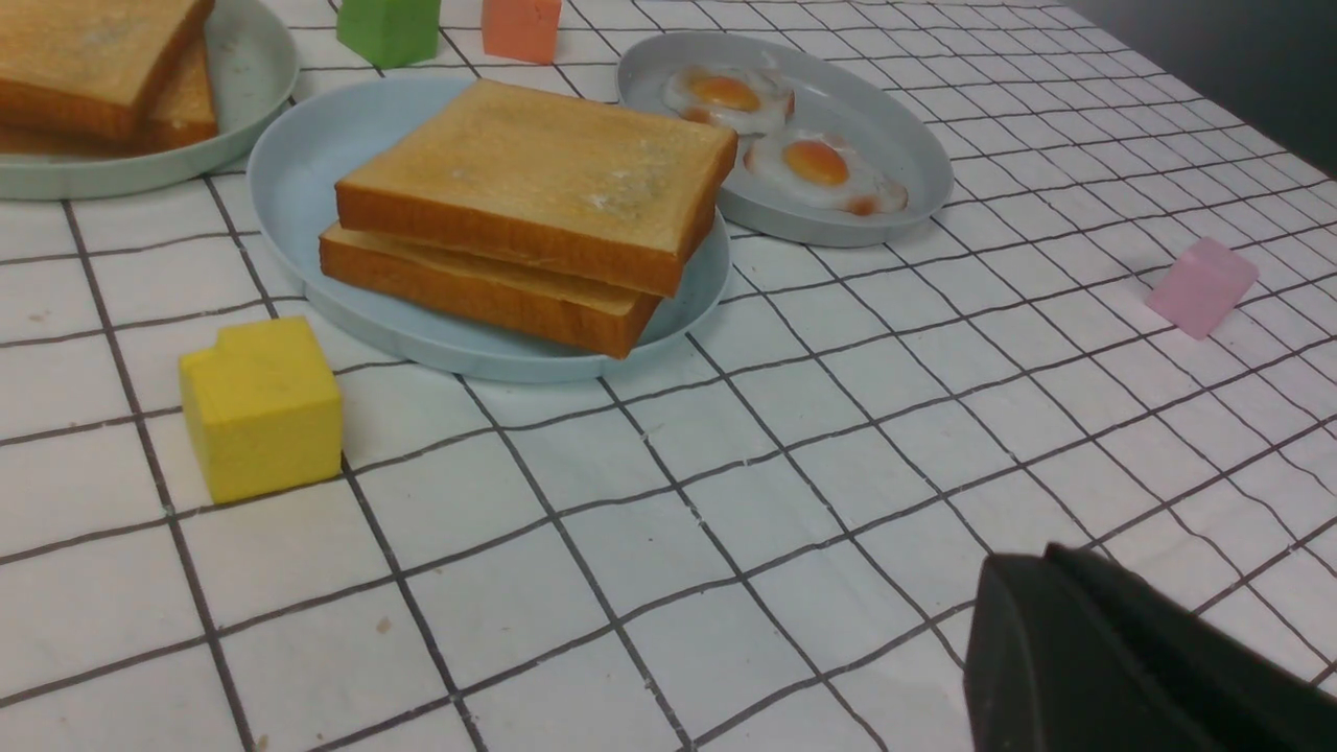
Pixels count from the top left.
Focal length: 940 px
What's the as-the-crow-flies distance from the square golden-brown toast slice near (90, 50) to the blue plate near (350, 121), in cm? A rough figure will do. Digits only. 10
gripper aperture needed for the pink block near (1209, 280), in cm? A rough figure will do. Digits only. 4
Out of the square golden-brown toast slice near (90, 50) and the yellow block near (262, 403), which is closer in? yellow block
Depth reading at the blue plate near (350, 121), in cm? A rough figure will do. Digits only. 40
